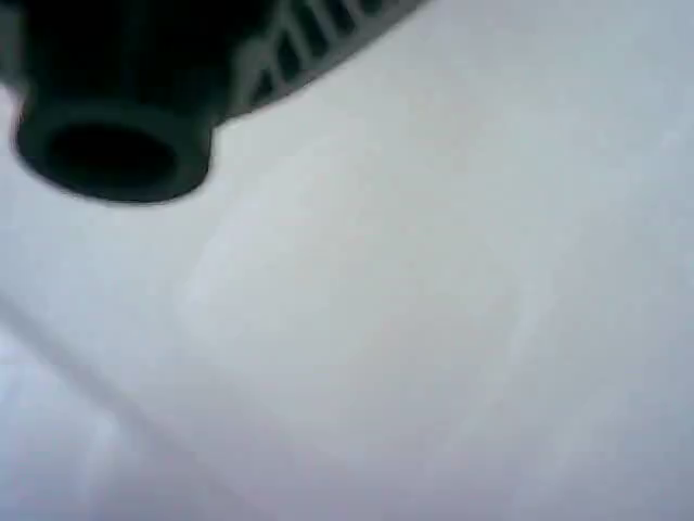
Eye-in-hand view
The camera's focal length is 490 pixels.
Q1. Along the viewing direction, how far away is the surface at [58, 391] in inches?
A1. 8.8

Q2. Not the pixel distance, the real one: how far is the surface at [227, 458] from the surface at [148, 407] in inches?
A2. 1.7

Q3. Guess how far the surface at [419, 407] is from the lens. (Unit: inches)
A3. 8.8

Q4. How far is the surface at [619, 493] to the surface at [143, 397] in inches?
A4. 9.0

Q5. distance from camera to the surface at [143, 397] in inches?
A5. 8.8

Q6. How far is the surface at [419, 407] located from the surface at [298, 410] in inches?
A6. 2.2

